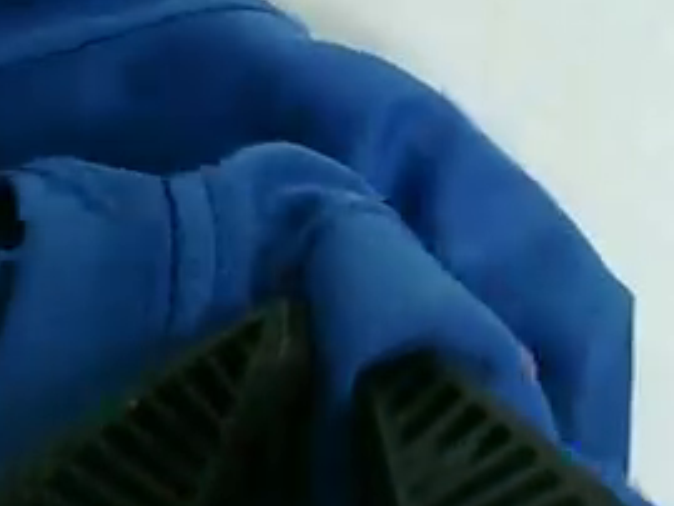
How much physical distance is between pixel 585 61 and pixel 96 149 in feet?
0.342

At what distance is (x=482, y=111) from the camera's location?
22.8cm

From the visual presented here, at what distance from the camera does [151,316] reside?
0.142 metres

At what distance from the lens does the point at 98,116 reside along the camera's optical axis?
0.618 ft

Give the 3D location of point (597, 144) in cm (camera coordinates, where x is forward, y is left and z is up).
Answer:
(23.2, -5.4, 2.3)

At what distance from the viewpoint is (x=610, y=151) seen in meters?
0.232

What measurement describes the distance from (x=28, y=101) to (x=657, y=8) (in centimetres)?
13.1

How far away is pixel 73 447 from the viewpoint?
108 millimetres

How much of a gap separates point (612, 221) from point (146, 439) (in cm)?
14.6

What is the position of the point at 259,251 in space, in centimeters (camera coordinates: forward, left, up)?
(14.4, 1.0, 0.0)

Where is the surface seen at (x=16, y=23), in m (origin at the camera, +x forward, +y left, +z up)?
(0.194, 0.055, 0.039)

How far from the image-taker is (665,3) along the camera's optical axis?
0.775 feet

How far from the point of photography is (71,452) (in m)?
0.107

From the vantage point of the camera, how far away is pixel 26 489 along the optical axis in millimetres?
102

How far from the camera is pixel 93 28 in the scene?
19.1cm
